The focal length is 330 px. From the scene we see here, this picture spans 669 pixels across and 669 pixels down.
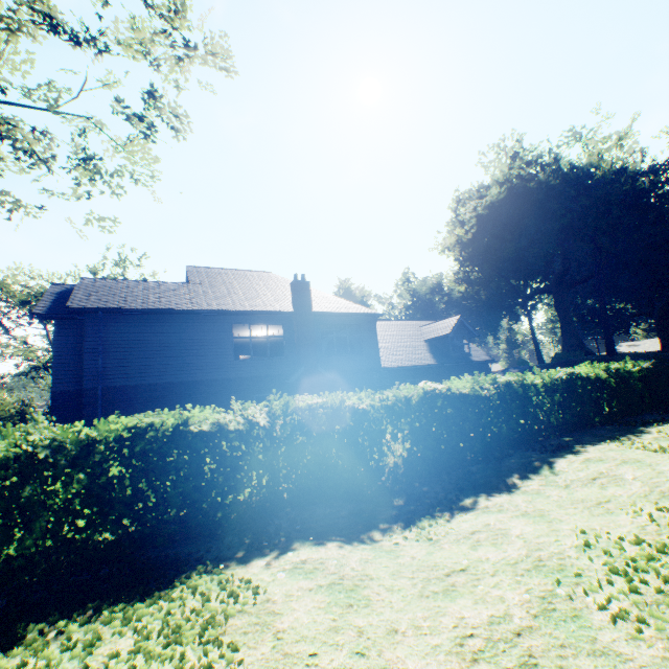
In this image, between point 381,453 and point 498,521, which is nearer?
point 498,521

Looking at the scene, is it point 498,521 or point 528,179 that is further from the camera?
point 528,179

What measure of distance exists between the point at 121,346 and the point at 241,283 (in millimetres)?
8039

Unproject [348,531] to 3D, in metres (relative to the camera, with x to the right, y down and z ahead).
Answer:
(0.26, 3.70, 6.28)

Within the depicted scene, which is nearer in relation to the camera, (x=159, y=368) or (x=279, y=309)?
(x=159, y=368)

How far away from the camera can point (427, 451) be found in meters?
9.34

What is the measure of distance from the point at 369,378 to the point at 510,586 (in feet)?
53.7

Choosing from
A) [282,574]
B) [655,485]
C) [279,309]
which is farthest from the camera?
[279,309]

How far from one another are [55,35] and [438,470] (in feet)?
42.1

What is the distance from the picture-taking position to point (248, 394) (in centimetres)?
1703

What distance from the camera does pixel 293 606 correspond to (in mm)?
3939

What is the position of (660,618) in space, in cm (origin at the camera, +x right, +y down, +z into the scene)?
(327, 285, 336)

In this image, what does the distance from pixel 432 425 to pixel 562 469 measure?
3.23m

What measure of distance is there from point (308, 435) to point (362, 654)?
492 cm

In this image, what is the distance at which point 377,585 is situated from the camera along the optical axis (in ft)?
14.2

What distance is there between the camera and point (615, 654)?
3088 millimetres

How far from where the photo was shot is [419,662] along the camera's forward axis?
123 inches

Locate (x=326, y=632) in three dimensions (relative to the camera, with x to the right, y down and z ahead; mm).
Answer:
(-82, 3103, 3479)

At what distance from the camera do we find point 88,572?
530 centimetres

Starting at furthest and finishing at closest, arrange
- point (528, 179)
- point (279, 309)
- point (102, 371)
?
point (528, 179), point (279, 309), point (102, 371)

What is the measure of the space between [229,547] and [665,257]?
58.3 meters

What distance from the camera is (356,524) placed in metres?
6.64

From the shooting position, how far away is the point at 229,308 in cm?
1730
